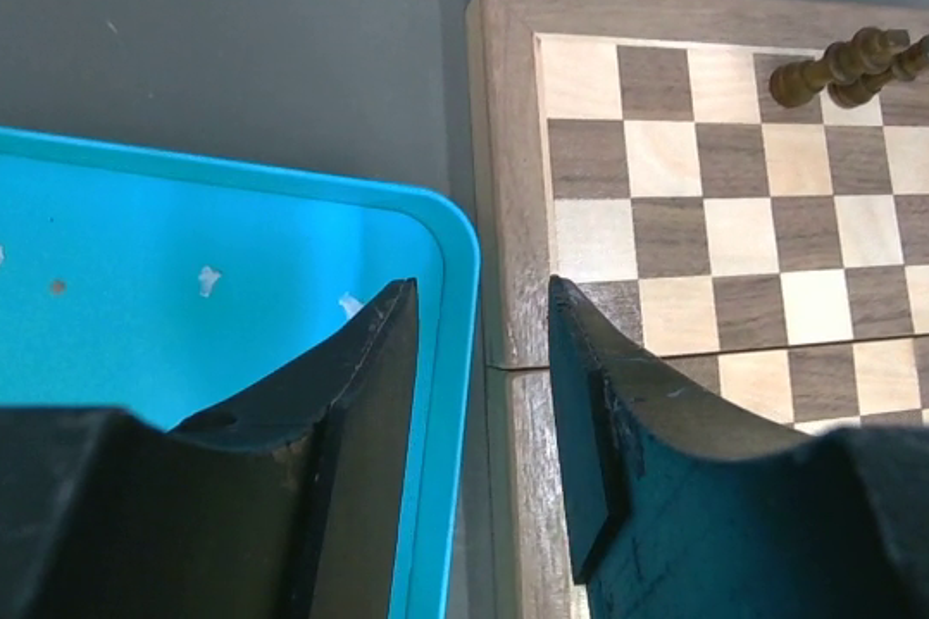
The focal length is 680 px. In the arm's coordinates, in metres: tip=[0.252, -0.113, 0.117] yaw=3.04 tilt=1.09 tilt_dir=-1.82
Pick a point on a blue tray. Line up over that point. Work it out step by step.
Blue tray: pixel (93, 273)
Where the gripper would land: (407, 315)
Offset right in the picture ≈ -0.104 m
Offset up in the picture ≈ 0.012 m
Picture right, in the arm's axes = (cos(yaw), sin(yaw)) = (cos(3.04), sin(3.04)) = (-0.995, 0.101)
Picture up, in the arm's axes = (-sin(yaw), cos(yaw)) = (-0.101, -0.995)
Move = offset right × picture right + offset up × picture up = -0.104 × (-0.995, 0.101) + 0.012 × (-0.101, -0.995) = (0.102, -0.022) m
New position = tip + move = (0.252, -0.113) + (0.102, -0.022) = (0.354, -0.135) m
Length of the move = √(0.102² + (-0.022)²) = 0.104 m
Already lined up (within 0.02 m)? 0.104 ≥ 0.02, so no
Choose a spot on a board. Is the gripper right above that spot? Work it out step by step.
Board: pixel (809, 259)
Where the gripper would land: (407, 315)
Offset right in the picture ≈ 0.157 m
Offset up in the picture ≈ 0.022 m
Picture right, in the arm's axes = (cos(yaw), sin(yaw)) = (cos(3.04), sin(3.04)) = (-0.995, 0.101)
Picture up, in the arm's axes = (-sin(yaw), cos(yaw)) = (-0.101, -0.995)
Move = offset right × picture right + offset up × picture up = 0.157 × (-0.995, 0.101) + 0.022 × (-0.101, -0.995) = (-0.158, -0.006) m
New position = tip + move = (0.252, -0.113) + (-0.158, -0.006) = (0.094, -0.119) m
Length of the move = √((-0.158)² + (-0.006)²) = 0.158 m
Lined up (within 0.02 m)? 0.158 ≥ 0.02, so no
